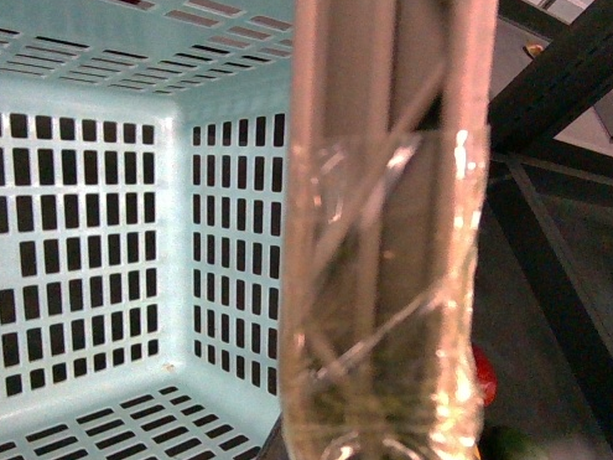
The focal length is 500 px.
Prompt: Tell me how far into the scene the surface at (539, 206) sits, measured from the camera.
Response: 885mm

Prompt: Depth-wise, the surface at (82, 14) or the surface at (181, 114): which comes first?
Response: the surface at (82, 14)

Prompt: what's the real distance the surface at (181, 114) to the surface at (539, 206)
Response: 748mm

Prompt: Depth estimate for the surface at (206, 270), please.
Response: 336mm

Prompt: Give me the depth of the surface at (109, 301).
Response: 322mm

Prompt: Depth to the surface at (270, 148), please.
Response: 288mm

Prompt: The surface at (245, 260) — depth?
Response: 311mm

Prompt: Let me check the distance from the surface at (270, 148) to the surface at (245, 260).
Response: 72mm

